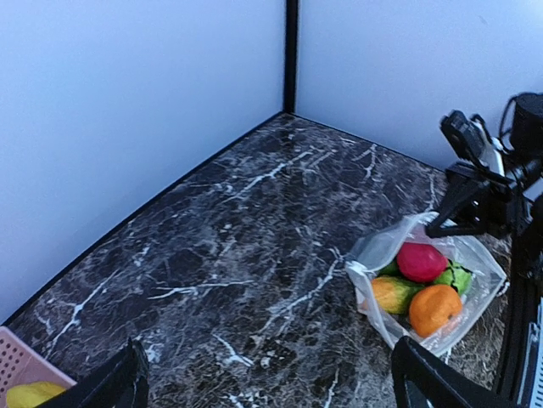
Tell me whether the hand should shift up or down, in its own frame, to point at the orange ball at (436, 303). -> down
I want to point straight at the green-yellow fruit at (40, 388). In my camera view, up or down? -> down
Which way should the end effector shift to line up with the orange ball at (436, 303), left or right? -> right
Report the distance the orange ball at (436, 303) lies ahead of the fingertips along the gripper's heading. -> approx. 6.7 inches
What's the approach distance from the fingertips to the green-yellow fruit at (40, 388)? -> approx. 2.5 inches
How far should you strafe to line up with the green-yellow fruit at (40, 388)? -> left 11.6 inches
